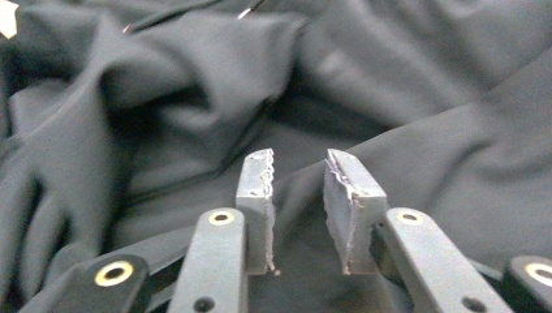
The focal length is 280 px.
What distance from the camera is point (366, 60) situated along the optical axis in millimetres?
181

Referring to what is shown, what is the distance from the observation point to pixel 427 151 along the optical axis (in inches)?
5.87

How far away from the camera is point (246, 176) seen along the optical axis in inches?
3.43

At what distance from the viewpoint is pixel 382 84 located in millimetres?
177

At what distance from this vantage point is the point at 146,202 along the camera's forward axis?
167 mm

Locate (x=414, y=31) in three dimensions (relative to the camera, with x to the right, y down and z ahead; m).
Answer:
(0.093, -0.083, 0.187)

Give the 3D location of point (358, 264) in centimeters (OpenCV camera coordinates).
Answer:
(2.3, 3.0, 7.8)

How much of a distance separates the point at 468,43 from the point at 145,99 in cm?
20.1

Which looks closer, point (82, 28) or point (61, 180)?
point (61, 180)

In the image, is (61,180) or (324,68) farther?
(324,68)

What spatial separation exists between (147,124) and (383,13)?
17.3 cm

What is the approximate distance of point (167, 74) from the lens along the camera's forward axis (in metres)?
0.165

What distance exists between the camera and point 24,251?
126 mm

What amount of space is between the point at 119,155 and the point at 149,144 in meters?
0.019

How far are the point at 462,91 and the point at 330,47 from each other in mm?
87

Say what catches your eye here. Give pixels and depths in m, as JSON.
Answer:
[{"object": "cloth", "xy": [423, 84], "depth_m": 0.175}]

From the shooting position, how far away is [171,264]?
2.39 inches
